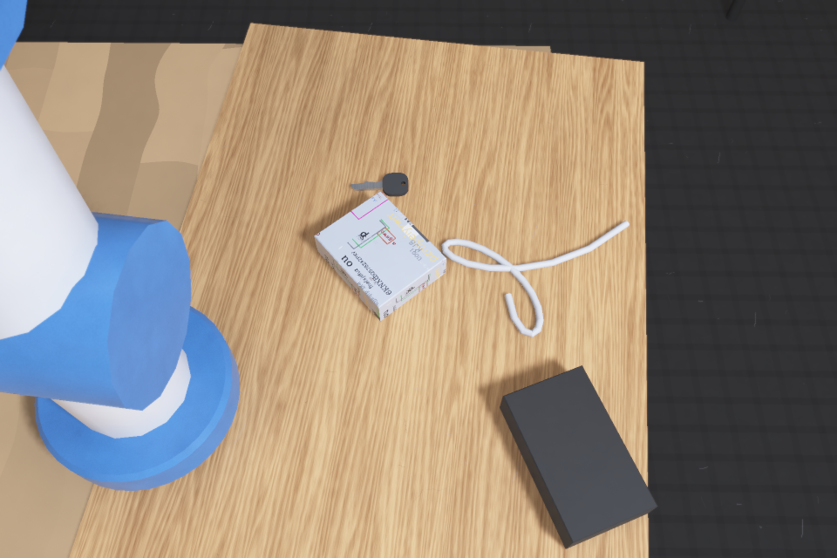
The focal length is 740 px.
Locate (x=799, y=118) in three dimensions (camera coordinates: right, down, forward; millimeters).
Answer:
(880, -372, 1713)

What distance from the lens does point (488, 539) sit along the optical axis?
51.9 centimetres

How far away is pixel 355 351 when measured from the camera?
58.6 cm

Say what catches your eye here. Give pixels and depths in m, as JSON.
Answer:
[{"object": "key", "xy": [386, 185], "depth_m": 0.658}]

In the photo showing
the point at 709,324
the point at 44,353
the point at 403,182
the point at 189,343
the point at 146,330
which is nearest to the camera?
the point at 44,353

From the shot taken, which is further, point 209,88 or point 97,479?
point 209,88

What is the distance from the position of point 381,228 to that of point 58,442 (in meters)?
0.285

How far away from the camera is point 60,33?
1.841m

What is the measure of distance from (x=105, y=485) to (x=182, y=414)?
71mm

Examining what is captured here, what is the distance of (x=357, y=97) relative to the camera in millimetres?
711

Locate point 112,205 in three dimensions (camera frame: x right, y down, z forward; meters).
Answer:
(-0.271, -0.065, 0.654)

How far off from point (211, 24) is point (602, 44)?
3.199 ft

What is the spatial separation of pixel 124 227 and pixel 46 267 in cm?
5.6

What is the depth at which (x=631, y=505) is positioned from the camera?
0.503 meters

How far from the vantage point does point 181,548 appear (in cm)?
51.6

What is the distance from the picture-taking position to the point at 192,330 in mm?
557

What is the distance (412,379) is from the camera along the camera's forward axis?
57.5 cm

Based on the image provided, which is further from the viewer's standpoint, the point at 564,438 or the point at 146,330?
the point at 564,438
